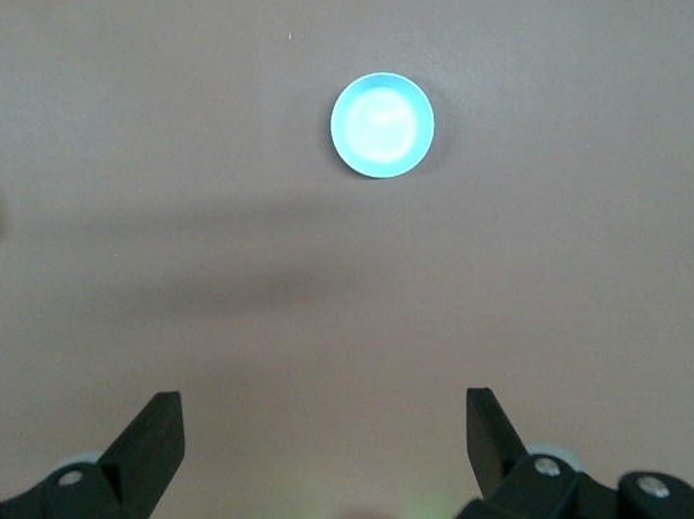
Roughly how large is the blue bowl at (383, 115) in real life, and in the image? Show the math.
Physical size ≈ 12.3 cm
Edges: (381, 72), (381, 177)
Size in pixels = 177 - 72 = 105 px
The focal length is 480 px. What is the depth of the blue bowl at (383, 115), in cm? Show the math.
Distance = focal length · physical size / size in pixels = 480 · 12.3 / 105 = 56.2 cm
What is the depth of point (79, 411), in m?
0.672
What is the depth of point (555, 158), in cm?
60.3
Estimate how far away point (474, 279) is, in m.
0.633
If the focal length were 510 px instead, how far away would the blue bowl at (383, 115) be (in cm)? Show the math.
Distance = focal length · physical size / size in pixels = 510 · 12.3 / 105 = 59.7 cm
